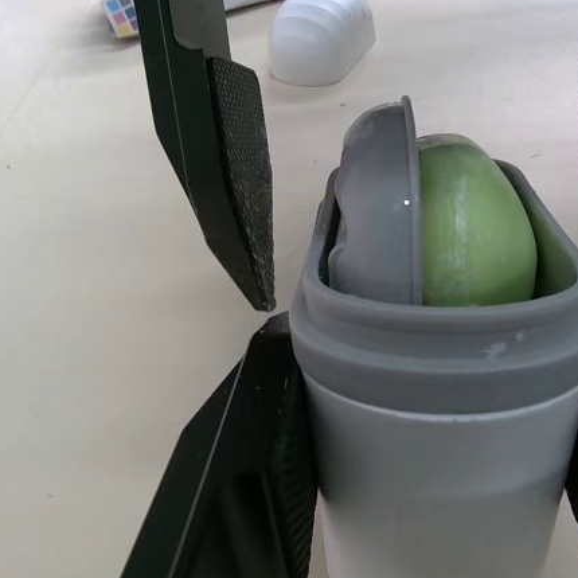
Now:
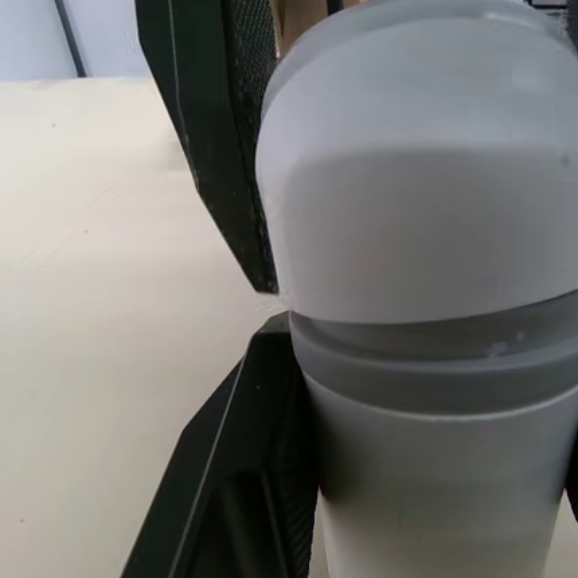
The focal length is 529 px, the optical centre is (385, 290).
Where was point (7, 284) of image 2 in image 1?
out of view
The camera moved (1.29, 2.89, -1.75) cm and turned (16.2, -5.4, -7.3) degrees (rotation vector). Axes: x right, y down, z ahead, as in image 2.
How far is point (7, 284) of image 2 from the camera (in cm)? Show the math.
Same point in image 1: out of view, so can't triangulate
Estimated depth ≈ 23.5 cm
